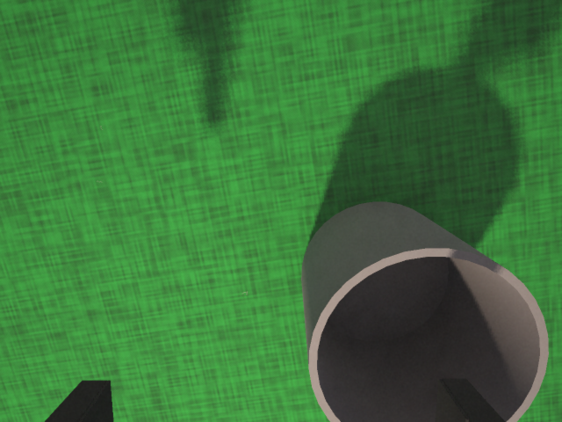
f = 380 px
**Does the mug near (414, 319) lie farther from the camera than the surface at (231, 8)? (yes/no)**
yes

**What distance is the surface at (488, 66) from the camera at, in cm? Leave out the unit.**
19.5

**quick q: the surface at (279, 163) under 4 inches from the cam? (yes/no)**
no

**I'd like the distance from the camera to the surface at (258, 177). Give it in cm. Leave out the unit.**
20.9

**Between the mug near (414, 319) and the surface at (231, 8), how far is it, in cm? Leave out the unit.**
19.5

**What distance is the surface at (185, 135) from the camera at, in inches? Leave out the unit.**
8.1

